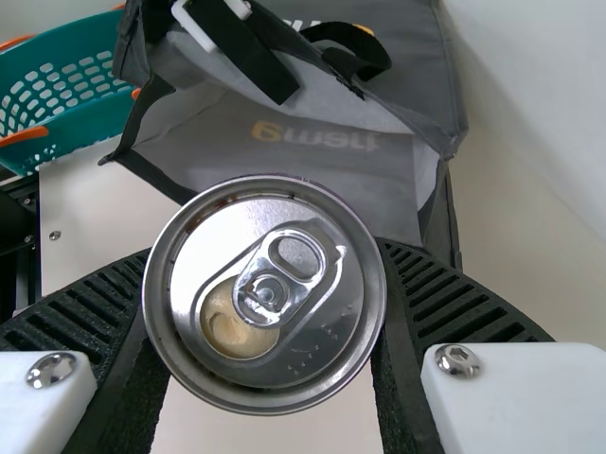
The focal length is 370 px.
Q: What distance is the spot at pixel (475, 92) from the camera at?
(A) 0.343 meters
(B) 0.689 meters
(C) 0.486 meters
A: (C)
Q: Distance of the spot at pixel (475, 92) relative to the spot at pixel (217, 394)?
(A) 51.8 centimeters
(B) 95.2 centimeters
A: (A)
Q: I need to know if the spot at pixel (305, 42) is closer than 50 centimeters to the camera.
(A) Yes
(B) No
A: (A)
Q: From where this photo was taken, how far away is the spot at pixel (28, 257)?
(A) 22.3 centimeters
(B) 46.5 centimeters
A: (B)
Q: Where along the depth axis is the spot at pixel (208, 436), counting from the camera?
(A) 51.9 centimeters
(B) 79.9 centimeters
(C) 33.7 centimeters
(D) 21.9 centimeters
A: (C)
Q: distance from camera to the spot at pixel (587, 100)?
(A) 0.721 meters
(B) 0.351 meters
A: (B)
